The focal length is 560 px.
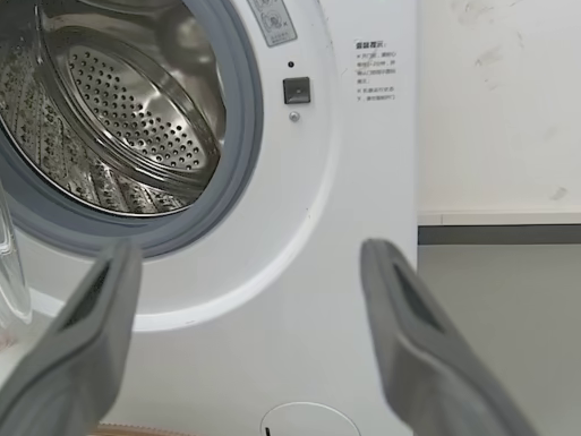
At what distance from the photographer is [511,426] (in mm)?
75

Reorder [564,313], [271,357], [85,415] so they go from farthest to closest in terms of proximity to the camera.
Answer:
[564,313]
[271,357]
[85,415]

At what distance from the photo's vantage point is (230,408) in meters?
0.636

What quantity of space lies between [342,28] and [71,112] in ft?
2.121

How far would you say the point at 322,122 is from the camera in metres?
0.483

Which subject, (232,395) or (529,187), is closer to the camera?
(232,395)

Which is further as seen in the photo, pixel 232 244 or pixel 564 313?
pixel 564 313

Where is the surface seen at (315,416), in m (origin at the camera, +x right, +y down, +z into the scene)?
(0.026, 0.220, 0.622)

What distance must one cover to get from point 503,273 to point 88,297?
1.065 meters

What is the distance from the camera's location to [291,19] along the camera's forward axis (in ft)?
1.474

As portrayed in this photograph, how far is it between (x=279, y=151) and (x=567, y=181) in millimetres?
772

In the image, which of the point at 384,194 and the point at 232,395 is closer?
the point at 384,194

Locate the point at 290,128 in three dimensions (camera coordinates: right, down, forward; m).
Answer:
(-0.001, -0.078, 0.491)

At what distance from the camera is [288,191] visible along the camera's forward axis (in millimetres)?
518

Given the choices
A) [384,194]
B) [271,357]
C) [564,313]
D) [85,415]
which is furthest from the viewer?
[564,313]

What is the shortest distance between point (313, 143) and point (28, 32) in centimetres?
60.0

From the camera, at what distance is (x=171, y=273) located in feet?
1.903

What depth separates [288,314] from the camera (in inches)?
22.03

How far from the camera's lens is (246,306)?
56.3 cm

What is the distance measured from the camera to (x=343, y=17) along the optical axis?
425 millimetres

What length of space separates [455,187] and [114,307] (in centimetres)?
108.3

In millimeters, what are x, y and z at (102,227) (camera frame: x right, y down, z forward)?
(-202, 9, 585)

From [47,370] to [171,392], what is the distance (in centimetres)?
59.5
